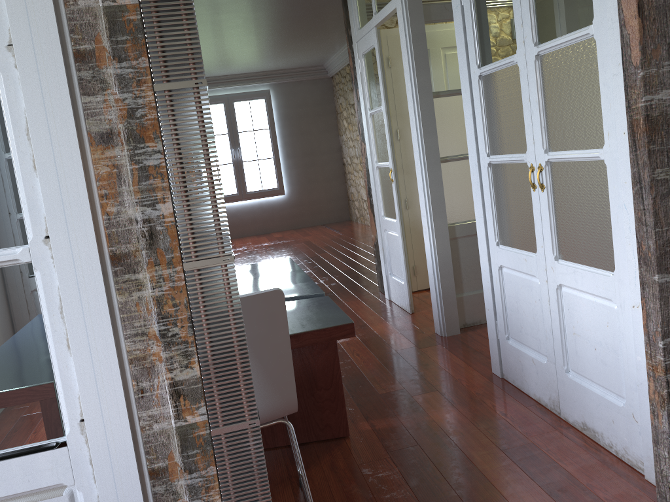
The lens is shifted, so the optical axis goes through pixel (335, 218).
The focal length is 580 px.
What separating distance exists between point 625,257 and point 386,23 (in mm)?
3471

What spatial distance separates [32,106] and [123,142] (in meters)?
0.20

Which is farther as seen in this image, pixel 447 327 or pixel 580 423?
pixel 447 327

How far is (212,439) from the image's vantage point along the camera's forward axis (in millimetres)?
1344

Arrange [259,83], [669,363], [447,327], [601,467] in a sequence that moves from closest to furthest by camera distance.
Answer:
[669,363], [601,467], [447,327], [259,83]

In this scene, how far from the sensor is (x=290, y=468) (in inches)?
97.2

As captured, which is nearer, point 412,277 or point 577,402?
point 577,402

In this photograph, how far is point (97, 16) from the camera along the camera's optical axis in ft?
4.08

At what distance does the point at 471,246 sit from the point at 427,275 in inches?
47.7

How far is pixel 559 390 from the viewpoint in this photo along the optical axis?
2552mm

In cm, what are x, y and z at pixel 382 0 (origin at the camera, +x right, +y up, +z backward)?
(33, 153, -405)

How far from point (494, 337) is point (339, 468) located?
1142mm

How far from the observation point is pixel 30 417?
131cm

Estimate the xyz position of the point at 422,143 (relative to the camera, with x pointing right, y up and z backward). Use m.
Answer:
(0.56, 0.48, -3.73)

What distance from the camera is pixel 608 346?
2.19 m

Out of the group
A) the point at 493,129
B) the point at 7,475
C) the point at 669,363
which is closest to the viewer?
the point at 7,475

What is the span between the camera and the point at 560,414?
258cm

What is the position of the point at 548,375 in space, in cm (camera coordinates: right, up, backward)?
(97, -71, -263)

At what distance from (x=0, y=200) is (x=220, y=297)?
52 centimetres

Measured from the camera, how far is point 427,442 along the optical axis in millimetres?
2525

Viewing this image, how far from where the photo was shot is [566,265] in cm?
236

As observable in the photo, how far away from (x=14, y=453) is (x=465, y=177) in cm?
317

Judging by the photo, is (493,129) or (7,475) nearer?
(7,475)
